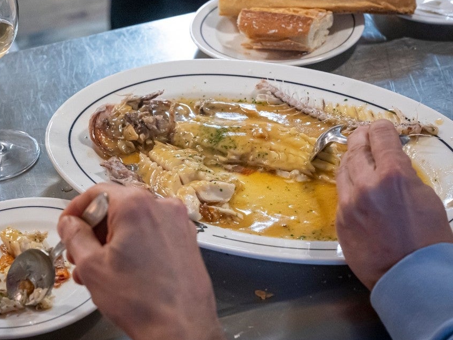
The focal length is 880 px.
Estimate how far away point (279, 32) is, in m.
0.858
